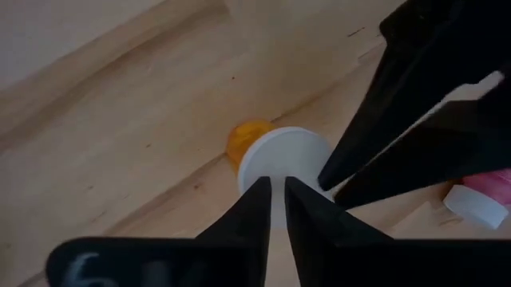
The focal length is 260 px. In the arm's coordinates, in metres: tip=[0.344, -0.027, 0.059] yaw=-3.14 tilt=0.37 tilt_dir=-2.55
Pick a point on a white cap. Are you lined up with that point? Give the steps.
White cap: at (467, 202)
Where the gripper would land: (241, 160)
Gap right in the image ≈ 0.177 m
Gap up in the image ≈ -0.040 m
Image right, in the arm's axes = (cos(yaw), sin(yaw)) = (cos(-3.14), sin(-3.14)) = (-1.000, -0.002)
Image up, in the arm's axes = (-sin(yaw), cos(yaw)) = (0.002, -1.000)
Move = gap right × image right + gap up × image up = 0.177 × (-1.000, -0.002) + (-0.040) × (0.002, -1.000) = (-0.177, 0.040) m
New position = tip + move = (0.344, -0.027) + (-0.177, 0.040) = (0.167, 0.013) m
Distance to move = √((-0.177)² + 0.040²) = 0.181 m
Lined up (within 0.02 m)? 0.181 ≥ 0.02, so no
